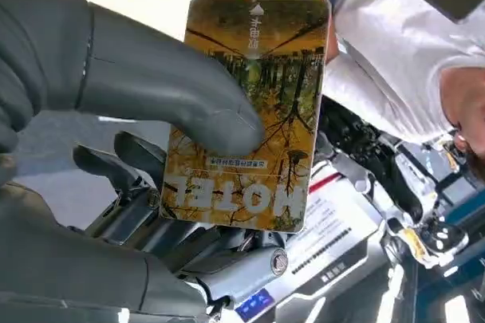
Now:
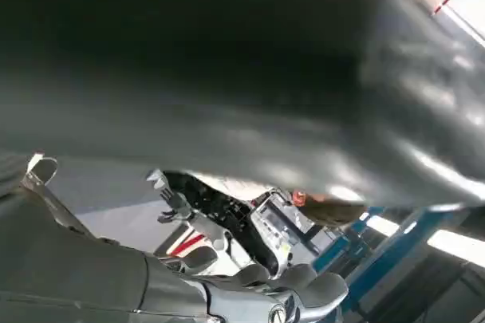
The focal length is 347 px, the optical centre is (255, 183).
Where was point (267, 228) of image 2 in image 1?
[413, 173]
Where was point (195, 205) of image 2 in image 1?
[337, 145]
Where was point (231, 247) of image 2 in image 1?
[374, 190]
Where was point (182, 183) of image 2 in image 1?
[325, 122]
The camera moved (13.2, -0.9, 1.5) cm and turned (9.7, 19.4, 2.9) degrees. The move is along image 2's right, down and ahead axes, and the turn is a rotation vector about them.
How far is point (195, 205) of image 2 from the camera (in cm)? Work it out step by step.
In image 1: (337, 145)
Lens distortion: small
Without the rotation = (337, 145) rotated by (-9.7, -19.4, -2.9) degrees = (217, 204)
Parallax in x = 217 - 195 = 22 px
Pixels from centre = 217 - 255 = -38 px
Depth = (focal length * move right - pixels from centre * move ahead) / parallax = (347 * 13.2 - (-38) * 1.5) / 22 = (4580.4 - (-57)) / 22 = 4637.4 / 22 = 210.8 cm
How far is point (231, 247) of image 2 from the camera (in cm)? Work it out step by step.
In image 1: (374, 190)
Lens distortion: small
Without the rotation = (374, 190) rotated by (-9.7, -19.4, -2.9) degrees = (254, 245)
Parallax in x = 254 - 231 = 23 px
Pixels from centre = 254 - 255 = -1 px
Depth = (focal length * move right - pixels from centre * move ahead) / parallax = (347 * 13.2 - (-1) * 1.5) / 23 = (4580.4 - (-1.5)) / 23 = 4581.9 / 23 = 199.2 cm
